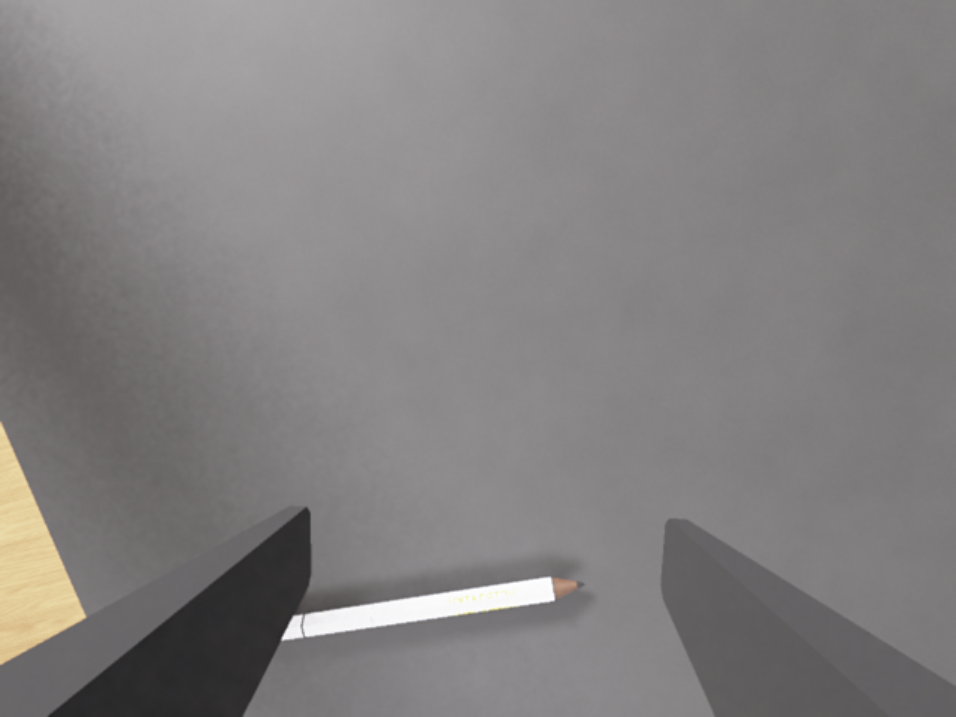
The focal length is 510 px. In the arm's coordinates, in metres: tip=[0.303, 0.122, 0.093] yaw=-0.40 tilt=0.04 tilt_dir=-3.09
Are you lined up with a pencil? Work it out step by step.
Pencil: pixel (430, 607)
Spot straight below the gripper: (499, 401)
Offset right in the image ≈ -0.026 m
Offset up in the image ≈ -0.086 m
Image right, in the arm's axes = (cos(yaw), sin(yaw)) = (cos(-0.40), sin(-0.40)) = (0.921, -0.389)
Image up, in the arm's axes = (-sin(yaw), cos(yaw)) = (0.389, 0.921)
Move = offset right · image right + offset up · image up = -0.026 · (0.921, -0.389) + (-0.086) · (0.389, 0.921) = (-0.057, -0.069) m
New position = tip + move = (0.303, 0.122) + (-0.057, -0.069) = (0.246, 0.053) m
Distance to move = √((-0.057)² + (-0.069)²) = 0.089 m
Lined up (within 0.02 m)? 0.089 ≥ 0.02, so no
